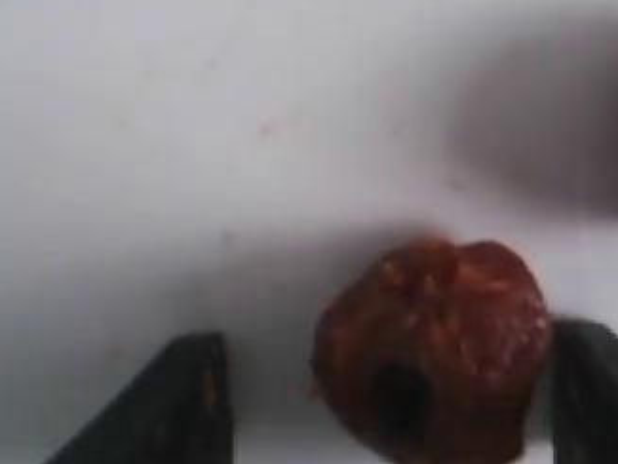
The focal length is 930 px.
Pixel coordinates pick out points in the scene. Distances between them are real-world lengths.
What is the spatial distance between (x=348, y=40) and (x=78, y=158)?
0.116ft

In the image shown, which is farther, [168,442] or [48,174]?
[48,174]

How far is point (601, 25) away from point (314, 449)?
6.9 cm

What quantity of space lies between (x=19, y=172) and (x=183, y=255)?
22 millimetres

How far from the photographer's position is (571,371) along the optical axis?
10.7 cm

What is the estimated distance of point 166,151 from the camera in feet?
0.371

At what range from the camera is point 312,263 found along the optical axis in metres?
0.119

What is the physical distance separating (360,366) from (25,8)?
0.054 meters

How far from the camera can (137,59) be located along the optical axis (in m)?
0.108

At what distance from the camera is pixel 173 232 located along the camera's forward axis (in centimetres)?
11.8

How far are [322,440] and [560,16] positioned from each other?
0.218 ft

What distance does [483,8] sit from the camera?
103mm

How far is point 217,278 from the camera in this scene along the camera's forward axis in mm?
121

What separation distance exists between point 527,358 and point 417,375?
0.040 ft

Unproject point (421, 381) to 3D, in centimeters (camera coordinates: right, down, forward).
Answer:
(1.2, 1.6, 10.1)

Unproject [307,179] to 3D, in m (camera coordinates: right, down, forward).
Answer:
(0.000, -0.006, 0.114)

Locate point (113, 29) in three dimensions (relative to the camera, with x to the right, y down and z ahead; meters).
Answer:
(-0.022, -0.023, 0.106)

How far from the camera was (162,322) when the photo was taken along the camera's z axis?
125 mm

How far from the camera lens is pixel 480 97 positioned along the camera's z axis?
4.25 inches

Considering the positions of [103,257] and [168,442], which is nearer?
[168,442]
